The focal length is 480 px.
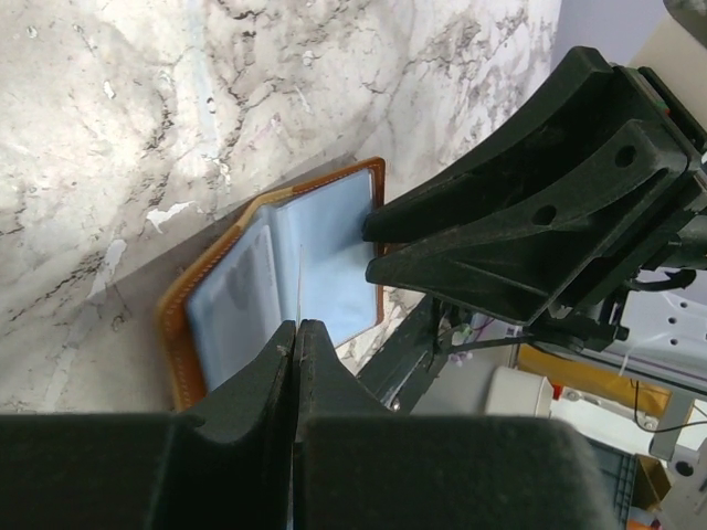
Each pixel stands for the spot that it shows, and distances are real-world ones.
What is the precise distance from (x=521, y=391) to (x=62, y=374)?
77.7 cm

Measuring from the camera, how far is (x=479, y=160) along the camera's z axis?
21.9 cm

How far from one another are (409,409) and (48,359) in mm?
377

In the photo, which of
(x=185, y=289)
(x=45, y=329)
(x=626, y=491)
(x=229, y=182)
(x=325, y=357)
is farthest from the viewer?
(x=626, y=491)

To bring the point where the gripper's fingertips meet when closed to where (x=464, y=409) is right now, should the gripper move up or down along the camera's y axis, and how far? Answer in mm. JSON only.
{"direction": "down", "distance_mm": 193}

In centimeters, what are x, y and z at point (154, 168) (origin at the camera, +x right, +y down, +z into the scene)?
(-6.6, -3.2, 15.5)

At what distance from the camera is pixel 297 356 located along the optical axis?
110 millimetres

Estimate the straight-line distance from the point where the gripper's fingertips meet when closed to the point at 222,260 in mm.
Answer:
47

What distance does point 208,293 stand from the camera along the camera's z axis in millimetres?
165

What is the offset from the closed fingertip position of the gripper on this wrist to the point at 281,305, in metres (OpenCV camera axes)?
(-0.017, -0.002, 0.071)

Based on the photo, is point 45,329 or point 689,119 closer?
point 45,329

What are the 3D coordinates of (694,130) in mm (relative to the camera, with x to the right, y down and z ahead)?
(122, -48, 179)

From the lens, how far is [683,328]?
428 mm

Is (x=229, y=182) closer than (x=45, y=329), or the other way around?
(x=45, y=329)

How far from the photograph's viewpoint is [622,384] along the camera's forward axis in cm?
87.9

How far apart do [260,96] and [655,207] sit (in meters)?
0.156

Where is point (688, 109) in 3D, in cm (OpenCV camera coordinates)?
(12.4, -5.7, 18.5)

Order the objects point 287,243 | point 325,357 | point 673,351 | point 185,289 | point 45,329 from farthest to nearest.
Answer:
point 673,351 → point 287,243 → point 185,289 → point 45,329 → point 325,357

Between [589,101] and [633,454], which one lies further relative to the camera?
[633,454]

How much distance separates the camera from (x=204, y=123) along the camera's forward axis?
0.555 ft

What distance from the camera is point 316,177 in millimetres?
234

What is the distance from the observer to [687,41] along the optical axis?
0.182m

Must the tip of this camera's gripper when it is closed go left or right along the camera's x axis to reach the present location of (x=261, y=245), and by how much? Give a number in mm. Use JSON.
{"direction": "left", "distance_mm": 21}

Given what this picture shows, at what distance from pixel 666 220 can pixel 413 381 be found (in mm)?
312

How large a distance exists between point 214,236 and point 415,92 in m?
0.186

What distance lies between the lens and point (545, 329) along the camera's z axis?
467 millimetres

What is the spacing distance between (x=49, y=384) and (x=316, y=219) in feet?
0.417
